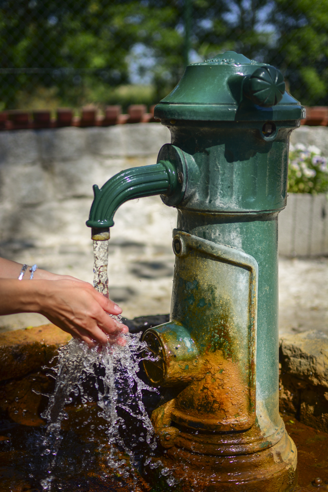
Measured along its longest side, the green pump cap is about 0.23 meters.
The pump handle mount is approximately 0.07 meters in width.
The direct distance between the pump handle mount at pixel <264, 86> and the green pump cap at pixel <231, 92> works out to 0.08 meters.
